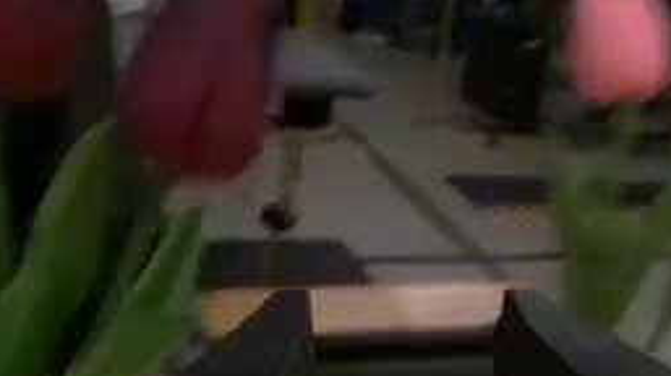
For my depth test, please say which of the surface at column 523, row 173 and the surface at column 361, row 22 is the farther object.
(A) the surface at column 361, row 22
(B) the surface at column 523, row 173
A
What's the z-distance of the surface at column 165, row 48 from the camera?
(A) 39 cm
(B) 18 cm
B
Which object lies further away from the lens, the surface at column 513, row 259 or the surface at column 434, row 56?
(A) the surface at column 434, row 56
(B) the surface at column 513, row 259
A
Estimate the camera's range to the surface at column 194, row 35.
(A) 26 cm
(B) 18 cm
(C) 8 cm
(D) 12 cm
B
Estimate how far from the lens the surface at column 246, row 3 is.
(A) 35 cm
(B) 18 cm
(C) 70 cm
B
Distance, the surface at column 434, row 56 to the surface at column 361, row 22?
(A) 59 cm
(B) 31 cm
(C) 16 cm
A
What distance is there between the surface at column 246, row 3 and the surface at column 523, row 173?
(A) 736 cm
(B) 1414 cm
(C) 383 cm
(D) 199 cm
C
